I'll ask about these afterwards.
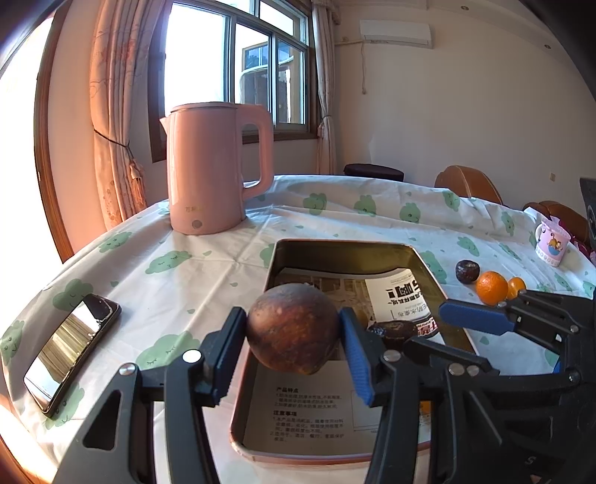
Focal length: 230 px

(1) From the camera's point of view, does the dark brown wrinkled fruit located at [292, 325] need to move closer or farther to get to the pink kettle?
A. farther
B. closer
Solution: A. farther
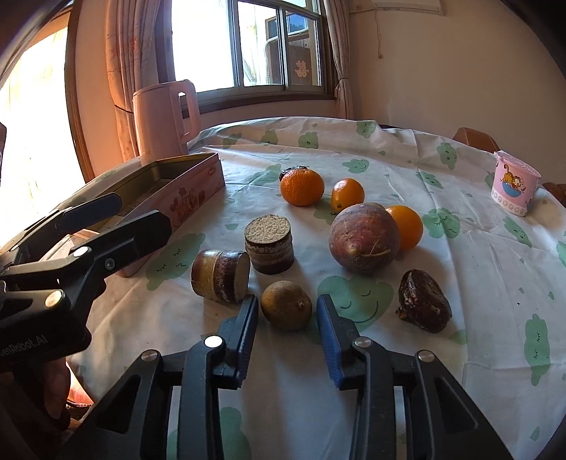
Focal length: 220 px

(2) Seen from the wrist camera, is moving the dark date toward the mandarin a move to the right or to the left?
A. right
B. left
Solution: B. left
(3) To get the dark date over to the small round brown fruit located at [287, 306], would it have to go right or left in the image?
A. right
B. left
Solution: B. left
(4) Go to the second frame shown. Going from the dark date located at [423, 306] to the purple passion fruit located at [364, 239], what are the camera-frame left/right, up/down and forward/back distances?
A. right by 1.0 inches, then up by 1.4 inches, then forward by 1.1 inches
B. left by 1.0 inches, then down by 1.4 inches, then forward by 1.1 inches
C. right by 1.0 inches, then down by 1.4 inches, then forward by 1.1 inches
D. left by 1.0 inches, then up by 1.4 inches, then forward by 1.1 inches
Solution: D. left by 1.0 inches, then up by 1.4 inches, then forward by 1.1 inches
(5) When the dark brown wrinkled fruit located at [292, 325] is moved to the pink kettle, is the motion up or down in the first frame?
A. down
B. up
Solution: B. up
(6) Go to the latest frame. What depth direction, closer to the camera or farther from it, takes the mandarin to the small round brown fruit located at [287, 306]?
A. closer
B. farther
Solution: A. closer
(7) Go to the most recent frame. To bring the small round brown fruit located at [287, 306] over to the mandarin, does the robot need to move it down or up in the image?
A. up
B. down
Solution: A. up
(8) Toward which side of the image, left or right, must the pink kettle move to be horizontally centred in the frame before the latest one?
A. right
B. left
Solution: A. right
